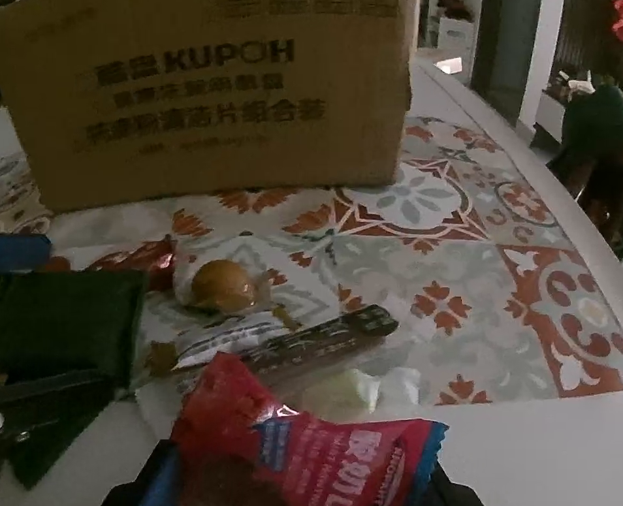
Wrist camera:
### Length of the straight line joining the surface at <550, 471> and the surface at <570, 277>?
The surface at <550, 471> and the surface at <570, 277> are 12.1 centimetres apart.

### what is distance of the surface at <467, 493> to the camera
From the lens, the surface at <467, 493> is about 7.6 centimetres away.

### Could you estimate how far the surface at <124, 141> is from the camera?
The surface at <124, 141> is at a depth of 21.0 centimetres.

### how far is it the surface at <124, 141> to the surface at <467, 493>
As the crow flies, the surface at <124, 141> to the surface at <467, 493> is 23.1 centimetres.

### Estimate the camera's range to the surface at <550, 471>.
Along the camera's viewing axis, the surface at <550, 471> is 11.3 centimetres out.

